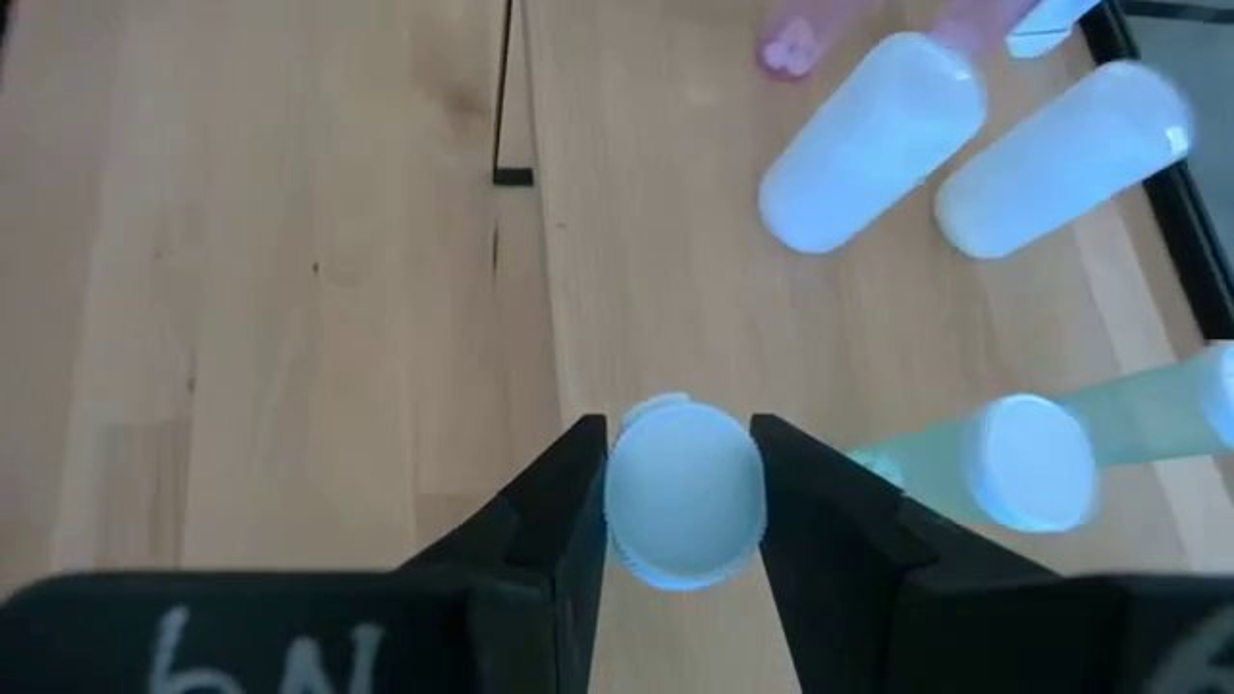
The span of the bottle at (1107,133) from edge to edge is 3 cm.
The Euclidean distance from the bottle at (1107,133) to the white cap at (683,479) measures 16 cm.
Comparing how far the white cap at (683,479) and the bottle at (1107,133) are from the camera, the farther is the bottle.
